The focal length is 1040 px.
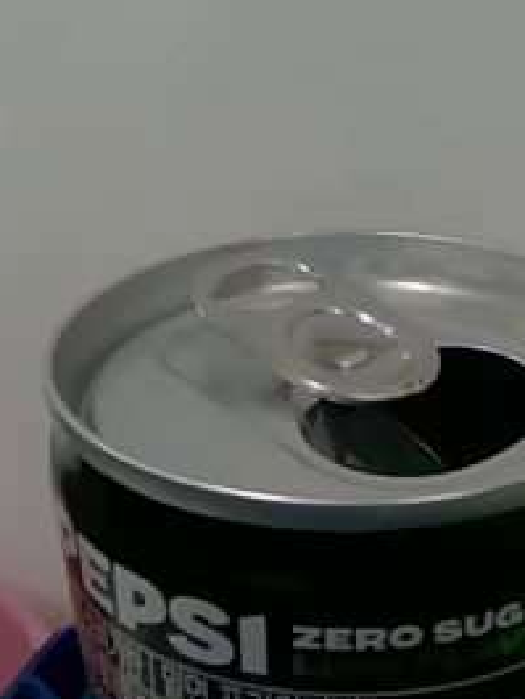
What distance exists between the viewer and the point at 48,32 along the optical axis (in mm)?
233

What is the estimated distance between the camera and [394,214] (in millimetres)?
207

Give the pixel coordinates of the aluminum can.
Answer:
[357, 539]

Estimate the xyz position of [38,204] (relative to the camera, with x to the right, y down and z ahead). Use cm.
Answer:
(-5.4, -3.6, 25.5)

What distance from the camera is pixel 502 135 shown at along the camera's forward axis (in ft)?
0.623

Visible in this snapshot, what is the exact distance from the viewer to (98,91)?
9.15 inches

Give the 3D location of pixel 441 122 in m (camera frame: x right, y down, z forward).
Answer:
(0.034, -0.044, 0.195)

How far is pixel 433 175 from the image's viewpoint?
200 mm

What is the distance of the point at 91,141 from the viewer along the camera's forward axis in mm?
240

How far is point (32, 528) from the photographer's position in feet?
1.009

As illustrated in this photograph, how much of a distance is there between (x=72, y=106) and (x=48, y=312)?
56 millimetres

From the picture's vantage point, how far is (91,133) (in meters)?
0.239
